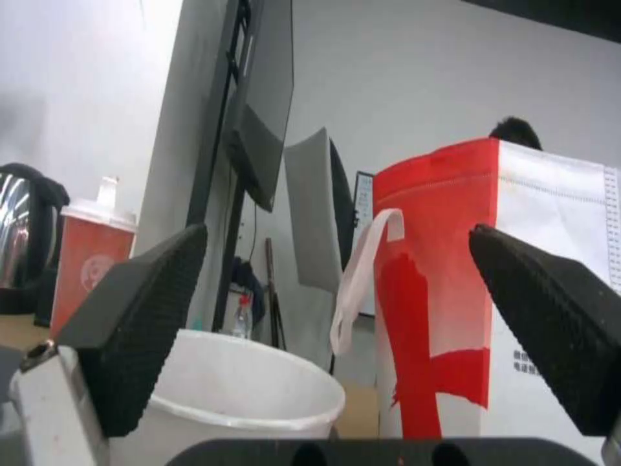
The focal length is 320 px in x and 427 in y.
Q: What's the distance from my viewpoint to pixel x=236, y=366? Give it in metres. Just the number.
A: 0.42
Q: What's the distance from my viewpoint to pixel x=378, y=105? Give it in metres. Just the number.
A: 2.80
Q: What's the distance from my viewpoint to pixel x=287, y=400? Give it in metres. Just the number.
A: 0.39
